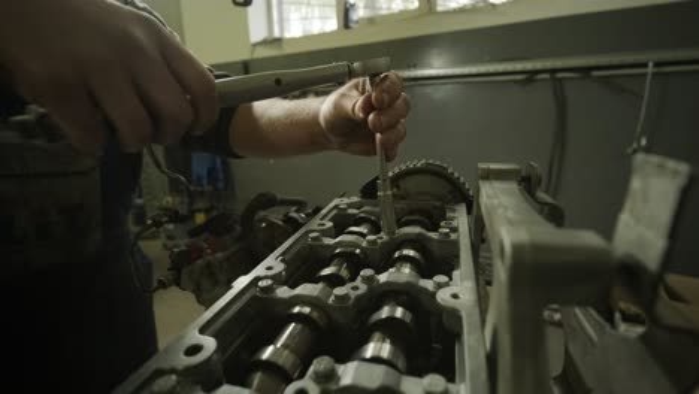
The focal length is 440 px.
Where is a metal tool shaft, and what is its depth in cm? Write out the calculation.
Location: (293, 81)
Edge pixels: (217, 93), (389, 63)
Size in the image = √((389 - 217)² + (93 - 63)²) = 175 px
Real size ≈ 21.0 cm
Distance from the camera = focal length · real size / size in the image = 440 · 21.0 / 175 = 52.8 cm
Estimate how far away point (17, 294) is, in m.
0.604
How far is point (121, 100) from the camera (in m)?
0.413
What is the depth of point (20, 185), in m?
0.606
